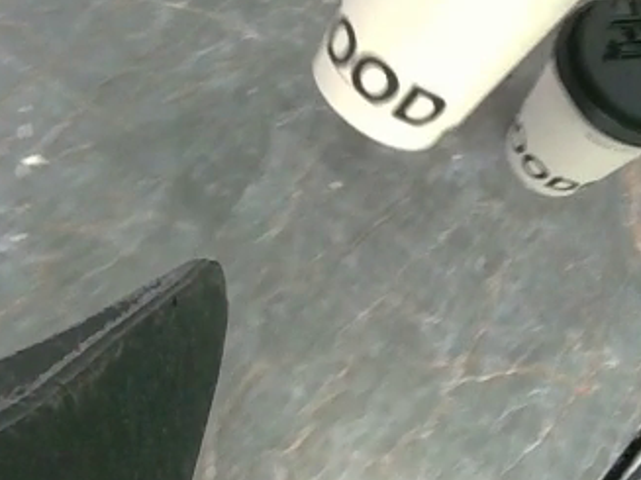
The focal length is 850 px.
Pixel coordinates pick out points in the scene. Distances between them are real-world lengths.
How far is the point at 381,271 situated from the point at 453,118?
17.6 centimetres

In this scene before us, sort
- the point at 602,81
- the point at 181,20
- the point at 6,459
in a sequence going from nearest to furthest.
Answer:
1. the point at 6,459
2. the point at 602,81
3. the point at 181,20

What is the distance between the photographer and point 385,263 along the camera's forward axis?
48.8 cm

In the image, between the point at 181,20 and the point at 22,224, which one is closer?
the point at 22,224

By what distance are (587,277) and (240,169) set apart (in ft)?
0.72

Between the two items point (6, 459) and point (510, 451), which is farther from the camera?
point (510, 451)

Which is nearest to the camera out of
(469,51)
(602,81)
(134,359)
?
(134,359)

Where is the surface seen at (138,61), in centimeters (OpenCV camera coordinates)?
(-10.1, -10.2, 50.2)

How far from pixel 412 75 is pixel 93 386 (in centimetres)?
22.0

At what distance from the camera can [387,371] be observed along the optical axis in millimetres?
466

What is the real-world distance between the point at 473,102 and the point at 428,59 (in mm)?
31

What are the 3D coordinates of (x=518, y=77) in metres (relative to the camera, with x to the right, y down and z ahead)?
(0.134, -0.110, 0.555)

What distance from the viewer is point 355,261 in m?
0.48

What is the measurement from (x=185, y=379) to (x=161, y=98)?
380 millimetres

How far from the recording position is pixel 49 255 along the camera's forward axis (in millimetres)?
454

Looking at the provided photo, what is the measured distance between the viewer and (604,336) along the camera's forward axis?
19.62 inches

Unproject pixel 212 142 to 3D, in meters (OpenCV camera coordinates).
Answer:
(-0.058, -0.056, 0.493)

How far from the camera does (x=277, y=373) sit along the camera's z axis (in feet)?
1.49

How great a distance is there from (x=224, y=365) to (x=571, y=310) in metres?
0.20

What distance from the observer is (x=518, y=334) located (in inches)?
19.23

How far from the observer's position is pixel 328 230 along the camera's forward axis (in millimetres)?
488

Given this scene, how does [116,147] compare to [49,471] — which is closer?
[49,471]

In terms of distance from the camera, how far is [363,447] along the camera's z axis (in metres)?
0.45
